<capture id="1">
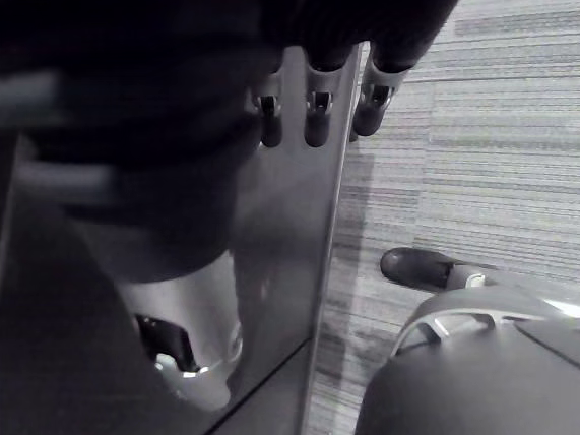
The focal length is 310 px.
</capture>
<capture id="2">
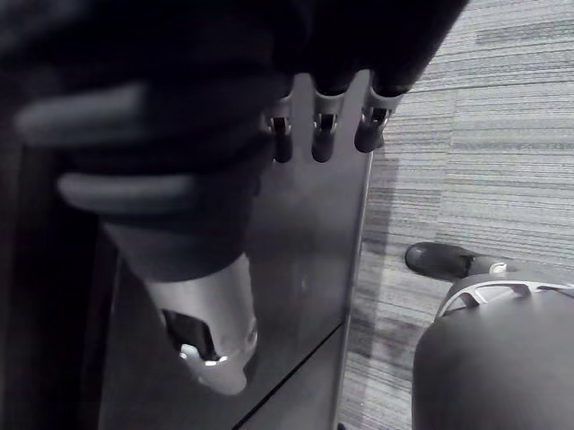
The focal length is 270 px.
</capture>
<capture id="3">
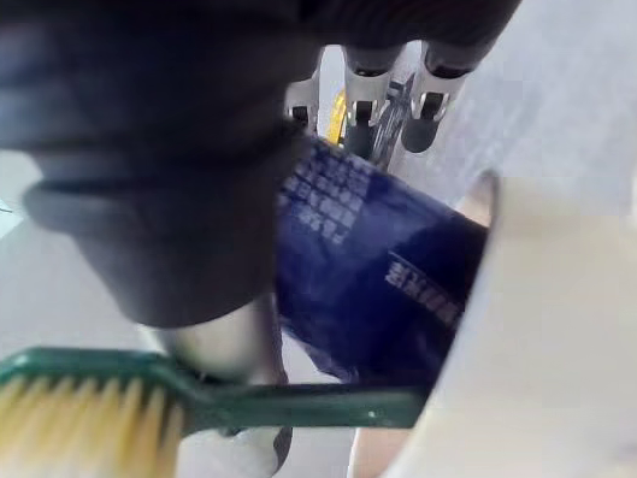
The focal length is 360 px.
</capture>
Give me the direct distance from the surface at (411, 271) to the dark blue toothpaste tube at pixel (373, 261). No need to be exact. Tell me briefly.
Somewhere around 10 mm.

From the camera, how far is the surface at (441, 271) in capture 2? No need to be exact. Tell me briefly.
Estimated at 528 mm.

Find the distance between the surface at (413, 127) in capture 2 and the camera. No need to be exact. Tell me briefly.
It's roughly 605 mm from the lens.

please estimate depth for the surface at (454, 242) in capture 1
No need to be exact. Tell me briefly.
About 581 mm.

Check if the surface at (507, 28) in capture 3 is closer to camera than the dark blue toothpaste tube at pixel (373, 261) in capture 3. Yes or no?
no

